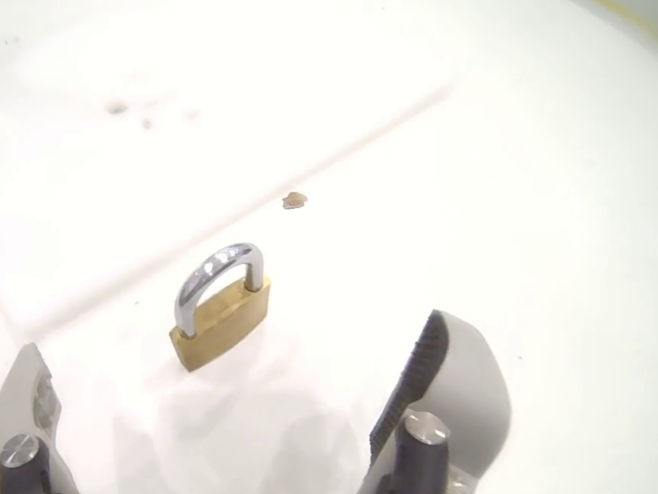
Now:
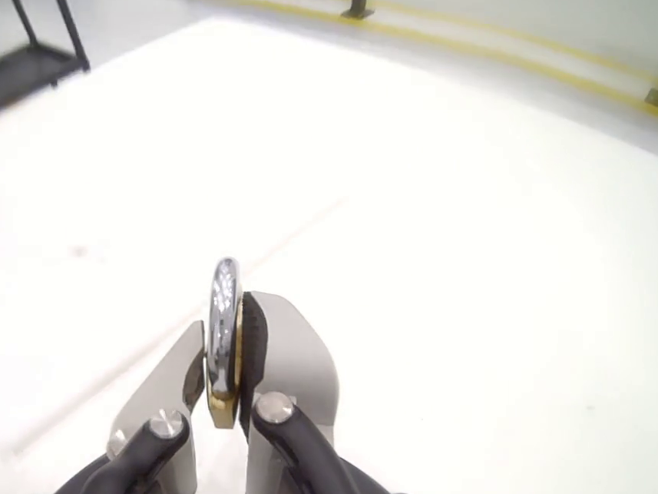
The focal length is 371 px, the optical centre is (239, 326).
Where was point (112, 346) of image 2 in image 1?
[157, 229]
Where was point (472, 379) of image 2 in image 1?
[573, 324]
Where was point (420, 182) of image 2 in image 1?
[527, 100]
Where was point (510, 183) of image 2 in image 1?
[621, 123]
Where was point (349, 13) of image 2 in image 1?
out of view
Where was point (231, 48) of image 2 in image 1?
out of view
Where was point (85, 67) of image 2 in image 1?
out of view
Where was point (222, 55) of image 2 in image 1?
out of view
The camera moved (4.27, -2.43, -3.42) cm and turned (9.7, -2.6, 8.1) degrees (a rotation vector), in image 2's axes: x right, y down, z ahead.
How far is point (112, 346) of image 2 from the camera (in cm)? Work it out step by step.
Same point in image 1: (157, 229)
Lens distortion: small
Corrected for the turn = (157, 229) rotated by (-9.7, 2.6, -8.1) degrees = (168, 305)
Parallax in x = 168 − 112 = 56 px
Pixels from centre = 168 − 239 = -71 px
Depth = (focal length × move right − pixels from centre × move ahead) / parallax = (371 × 4.27 − (-71) × (-3.42)) / 56 = (1584.17 − 242.82) / 56 = 1341.35 / 56 = 24.0 cm
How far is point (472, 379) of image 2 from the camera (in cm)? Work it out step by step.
Same point in image 1: (573, 324)
Lens distortion: too large to triangulate
Depth ≈ 19.9 cm
